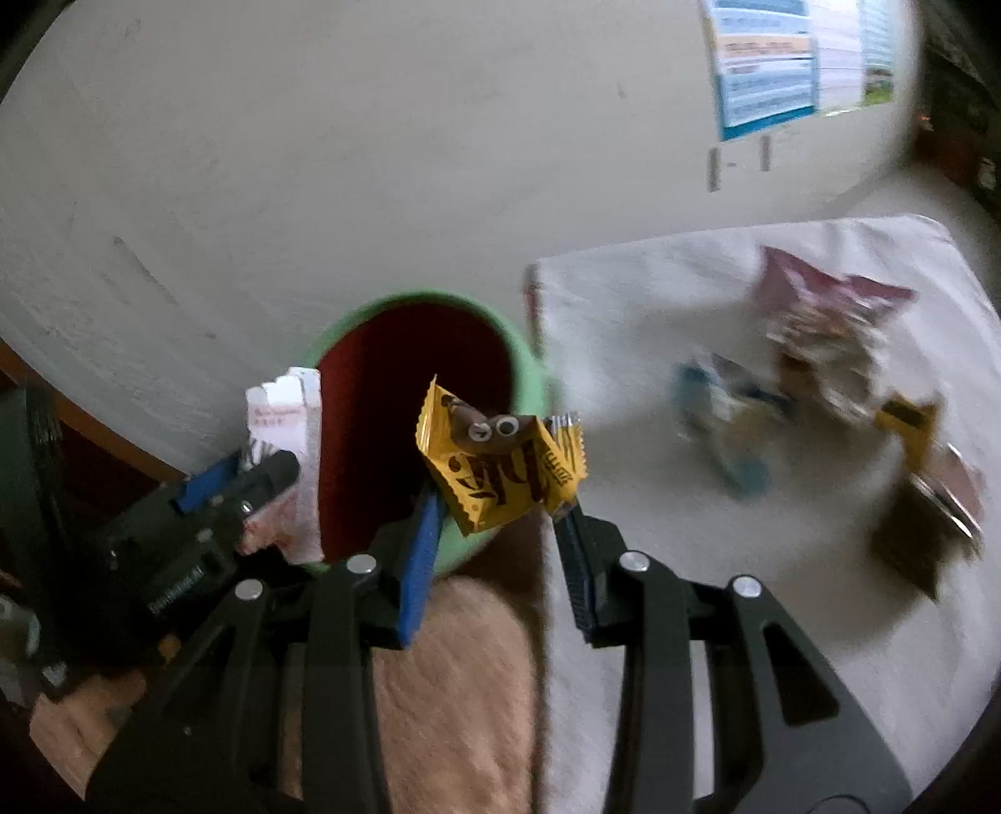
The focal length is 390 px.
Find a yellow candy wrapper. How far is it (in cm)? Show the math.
Location: (495, 468)
Edges: (418, 447), (576, 491)
Size in the image = sqrt((576 - 418)**2 + (491 - 447)**2) = 164 px
True size ~ 4.7 cm
Depth = focal length * true size / size in the image = 390 * 4.7 / 164 = 11.2 cm
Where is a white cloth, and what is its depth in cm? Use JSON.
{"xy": [627, 312], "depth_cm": 27.0}
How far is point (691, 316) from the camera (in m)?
0.250
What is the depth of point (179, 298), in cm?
31.9
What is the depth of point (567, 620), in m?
0.178
